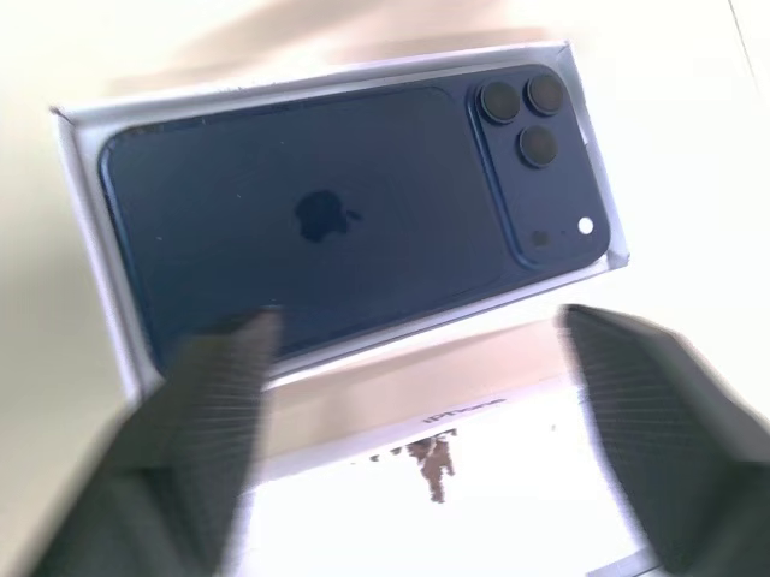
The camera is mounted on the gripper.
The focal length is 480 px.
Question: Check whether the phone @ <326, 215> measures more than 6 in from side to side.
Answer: No

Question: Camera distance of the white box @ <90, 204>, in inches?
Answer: 5.4

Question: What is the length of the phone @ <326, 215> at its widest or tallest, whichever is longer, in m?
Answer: 0.164

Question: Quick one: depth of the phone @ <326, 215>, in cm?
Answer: 15.0

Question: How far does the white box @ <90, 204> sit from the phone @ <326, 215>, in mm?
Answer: 68

